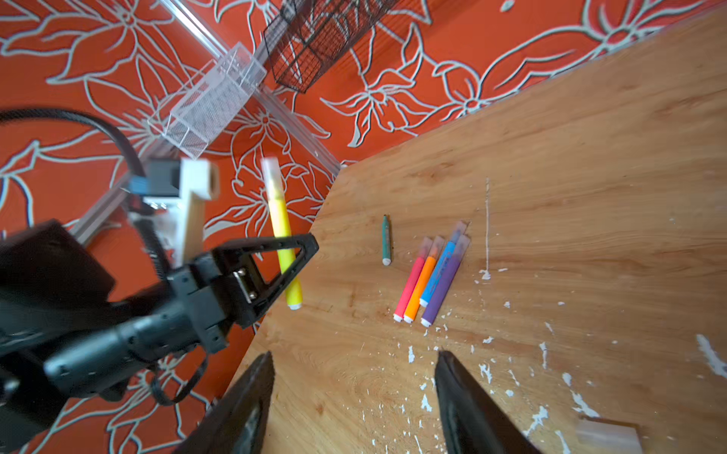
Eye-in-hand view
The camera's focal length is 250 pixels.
How far does the hand have to reach forward to get level with the green marker at (384, 224) (centimetres)? Roughly is fine. Format: JSON
Answer:
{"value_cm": 40}
Estimate how far from the lens the purple marker at (448, 275) is. Report lengths in centimetres. Roughly is fine. Format: JSON
Answer:
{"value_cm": 36}
How far to the left or right of where the gripper is pointing is the green marker at (384, 224) (centimetres)? Roughly is fine. Format: JSON Count right as positive.
Answer:
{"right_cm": 7}
